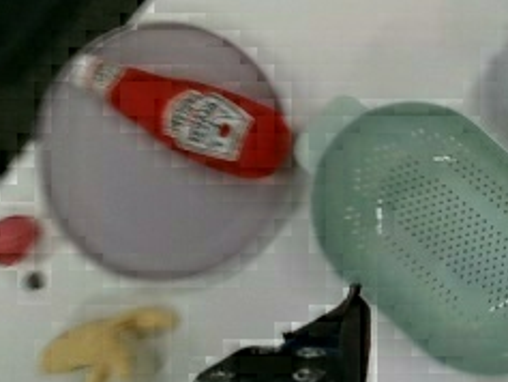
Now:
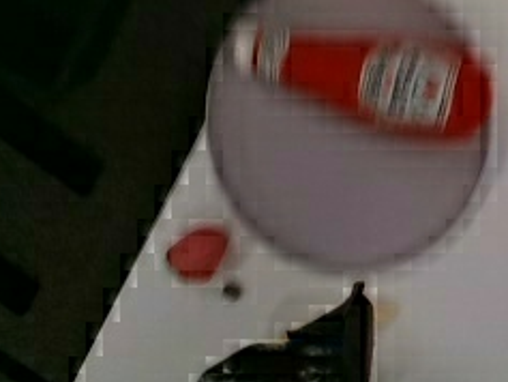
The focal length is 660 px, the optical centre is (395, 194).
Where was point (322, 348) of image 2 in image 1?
on the gripper
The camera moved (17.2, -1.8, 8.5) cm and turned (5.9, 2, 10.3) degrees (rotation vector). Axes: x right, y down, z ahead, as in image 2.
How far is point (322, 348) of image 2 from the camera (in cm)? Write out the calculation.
Match in image 1: it moves with the camera, so can't triangulate
Depth by eye: about 12.4 cm
